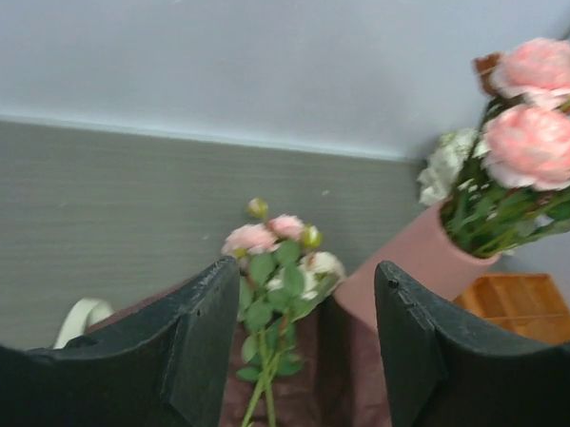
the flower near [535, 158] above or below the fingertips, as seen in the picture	above
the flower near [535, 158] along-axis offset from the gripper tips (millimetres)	156
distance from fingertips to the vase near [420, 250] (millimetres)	321
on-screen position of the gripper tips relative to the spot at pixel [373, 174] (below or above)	below
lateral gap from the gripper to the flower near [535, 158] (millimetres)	right by 174
